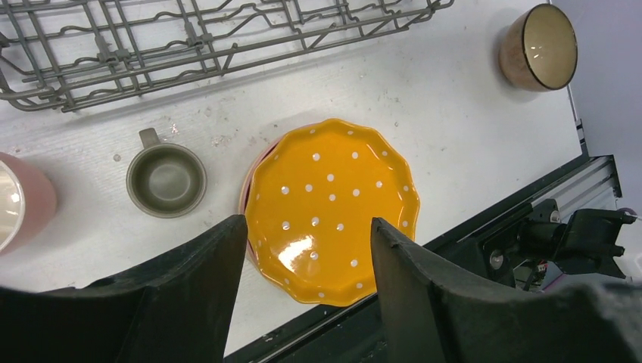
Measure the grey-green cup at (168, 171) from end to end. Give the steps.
True size: about 6.6 cm
Edge pixels: (156, 215), (177, 145)
Size in the image = sqrt((177 - 156)^2 + (215 - 145)^2) = 73 px
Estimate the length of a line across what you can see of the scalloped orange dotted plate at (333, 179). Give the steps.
True size: about 19.2 cm
Edge pixels: (275, 283), (384, 139)
Size in the image = sqrt((384 - 275)^2 + (283 - 139)^2) = 181 px
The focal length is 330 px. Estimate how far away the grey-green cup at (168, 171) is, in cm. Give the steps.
Distance from the camera = focal length * true size / size in the image = 330 * 6.6 / 73 = 29.8 cm
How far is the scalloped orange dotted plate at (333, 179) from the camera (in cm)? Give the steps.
Distance from the camera = focal length * true size / size in the image = 330 * 19.2 / 181 = 35.0 cm
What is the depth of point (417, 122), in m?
0.469
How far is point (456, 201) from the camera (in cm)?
49.8
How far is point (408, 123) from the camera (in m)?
0.462
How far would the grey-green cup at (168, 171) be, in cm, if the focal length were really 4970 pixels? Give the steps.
Distance from the camera = focal length * true size / size in the image = 4970 * 6.6 / 73 = 449.3 cm
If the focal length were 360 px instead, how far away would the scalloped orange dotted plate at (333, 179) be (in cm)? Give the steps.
Distance from the camera = focal length * true size / size in the image = 360 * 19.2 / 181 = 38.2 cm
